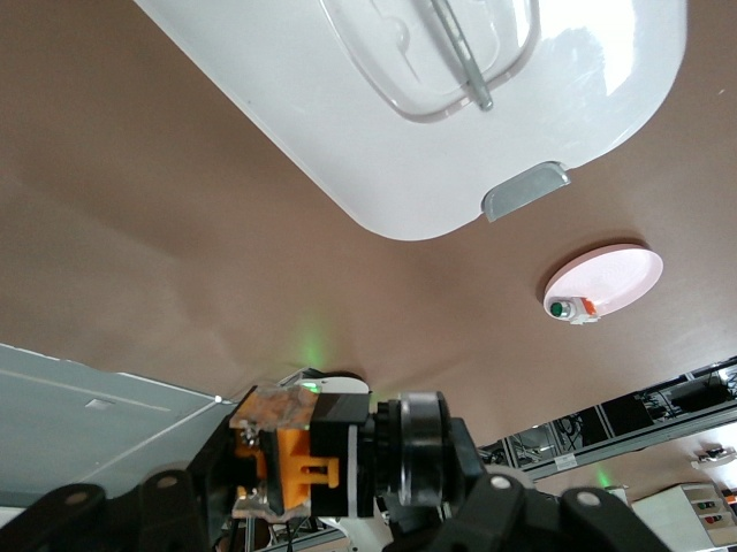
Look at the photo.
Pick the nearer of the surface at [88, 490] and the surface at [244, 400].
the surface at [88, 490]

what depth is the orange switch at pixel [301, 467] at
12.4 centimetres

Figure out whether the surface at [539, 507] or the surface at [618, 250] is nearer the camera.
the surface at [539, 507]

